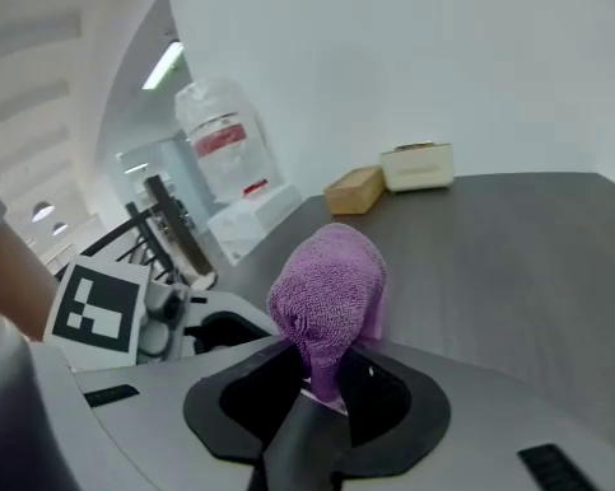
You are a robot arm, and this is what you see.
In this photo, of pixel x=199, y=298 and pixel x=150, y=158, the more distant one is pixel x=150, y=158.
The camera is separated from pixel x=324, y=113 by 602 millimetres.
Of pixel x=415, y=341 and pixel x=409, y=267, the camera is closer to pixel x=415, y=341.
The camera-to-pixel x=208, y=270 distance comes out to 2098 millimetres.
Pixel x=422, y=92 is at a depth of 431 millimetres.
